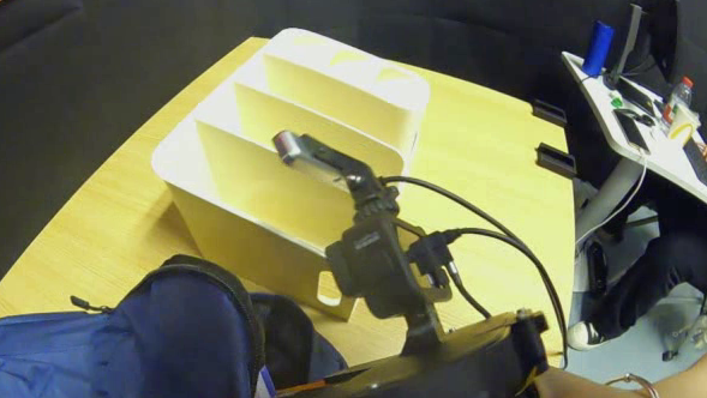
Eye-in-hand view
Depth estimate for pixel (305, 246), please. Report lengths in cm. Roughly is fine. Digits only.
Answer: 34
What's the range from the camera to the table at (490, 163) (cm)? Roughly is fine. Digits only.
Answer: 68
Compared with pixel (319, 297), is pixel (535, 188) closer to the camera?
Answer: No
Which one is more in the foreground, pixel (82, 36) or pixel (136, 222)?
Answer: pixel (82, 36)
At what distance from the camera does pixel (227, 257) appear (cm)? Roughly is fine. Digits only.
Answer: 45
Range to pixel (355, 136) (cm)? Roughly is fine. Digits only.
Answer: 46
